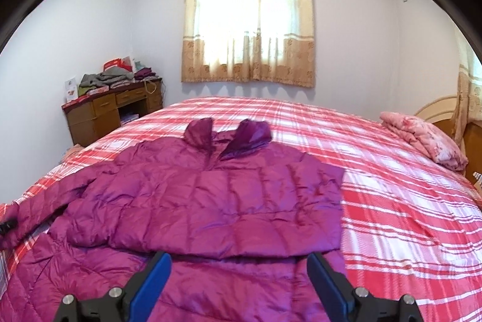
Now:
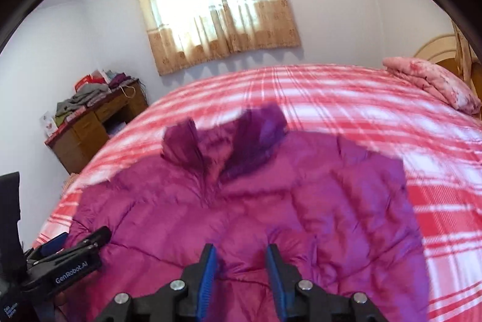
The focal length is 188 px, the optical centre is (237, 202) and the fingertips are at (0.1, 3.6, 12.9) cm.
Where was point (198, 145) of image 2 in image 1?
[211, 137]
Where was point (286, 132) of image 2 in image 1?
[269, 142]
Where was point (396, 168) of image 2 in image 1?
[335, 171]
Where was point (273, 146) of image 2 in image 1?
[258, 147]
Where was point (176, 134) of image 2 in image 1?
[198, 126]
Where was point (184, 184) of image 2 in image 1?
[195, 156]
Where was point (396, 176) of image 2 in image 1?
[330, 174]
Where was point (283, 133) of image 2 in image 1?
[268, 143]
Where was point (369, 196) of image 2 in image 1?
[306, 178]
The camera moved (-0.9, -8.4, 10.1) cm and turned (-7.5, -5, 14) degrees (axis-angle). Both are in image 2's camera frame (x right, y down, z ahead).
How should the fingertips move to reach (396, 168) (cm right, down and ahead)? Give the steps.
In image 1: (335, 171)
Lens distortion: too large to triangulate
Depth ≈ 13.5 cm
Right of the camera ≈ 15.9 cm
Down from the camera ≈ -3.4 cm
Offset = (right, down, depth) - fingertips = (15.9, -3.4, 13.5) - (0.1, 3.6, 12.9) = (15.8, -7.0, 0.6) cm
Would the fingertips close on that exact spot? no
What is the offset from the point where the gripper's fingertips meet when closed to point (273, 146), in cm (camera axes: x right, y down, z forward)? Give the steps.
In image 1: (258, 147)
Lens distortion: small
Corrected for the turn = (258, 147) rotated by (7.5, 5, -14) degrees = (258, 113)
Shift in y = 113 - 146 = -33 px
Pixels from centre = 113 - 202 = -89 px
Depth = (focal length × move down - pixels from centre × move ahead) / shift = (188 × (-8.4) - (-89) × 10.1) / (-33) = (-1579.2 - (-898.9)) / (-33) = -680.3 / (-33) = 20.6 cm
Right of the camera ≈ 4.1 cm
Down from the camera ≈ -6.3 cm
Offset = (right, down, depth) - fingertips = (4.1, -6.3, 20.6) - (0.1, 3.6, 12.9) = (4.0, -9.9, 7.7) cm
Would the fingertips close on that exact spot? no
